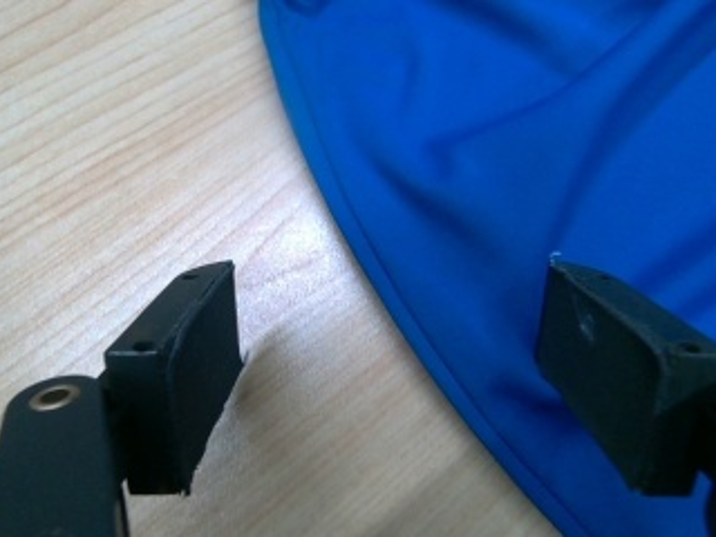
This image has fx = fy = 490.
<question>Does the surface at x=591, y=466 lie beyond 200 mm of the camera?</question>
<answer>No</answer>
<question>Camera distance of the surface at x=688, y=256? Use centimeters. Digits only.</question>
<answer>10.5</answer>
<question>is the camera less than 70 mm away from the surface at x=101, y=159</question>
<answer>No</answer>
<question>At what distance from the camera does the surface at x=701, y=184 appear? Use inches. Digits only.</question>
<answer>4.5</answer>
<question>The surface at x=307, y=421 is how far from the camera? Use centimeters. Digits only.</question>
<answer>10.4</answer>
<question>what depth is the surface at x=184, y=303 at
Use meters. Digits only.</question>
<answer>0.076</answer>
